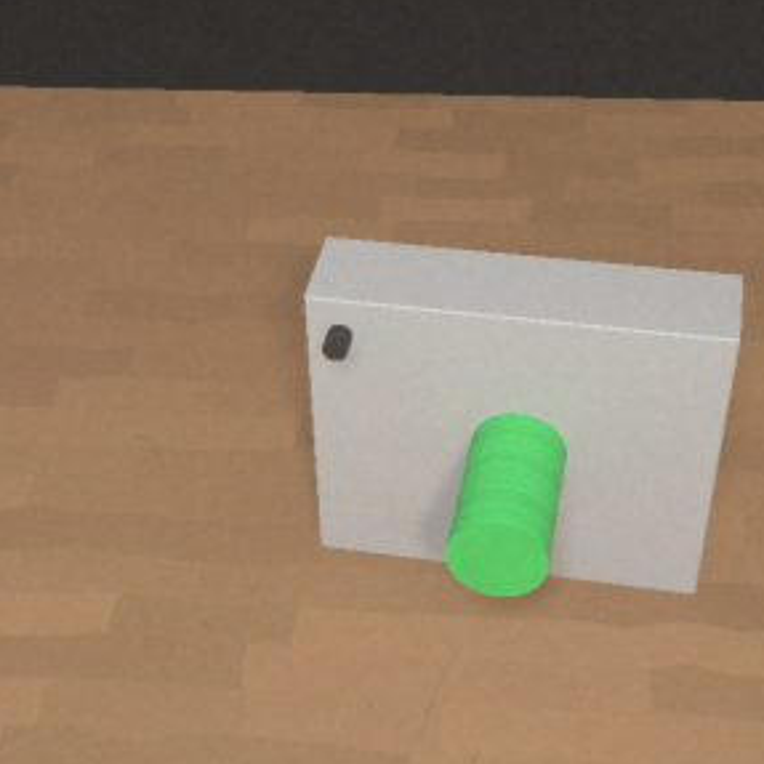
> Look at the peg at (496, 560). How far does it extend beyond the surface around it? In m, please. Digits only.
0.039
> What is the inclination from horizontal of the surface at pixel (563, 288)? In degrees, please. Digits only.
0
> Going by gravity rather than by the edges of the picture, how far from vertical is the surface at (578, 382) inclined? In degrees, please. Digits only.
0
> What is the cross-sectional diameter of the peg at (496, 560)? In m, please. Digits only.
0.024
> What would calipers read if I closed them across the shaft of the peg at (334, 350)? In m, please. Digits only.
0.006
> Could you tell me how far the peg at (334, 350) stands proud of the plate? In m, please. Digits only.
0.006
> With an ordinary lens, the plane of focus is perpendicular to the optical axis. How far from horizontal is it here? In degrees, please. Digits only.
50
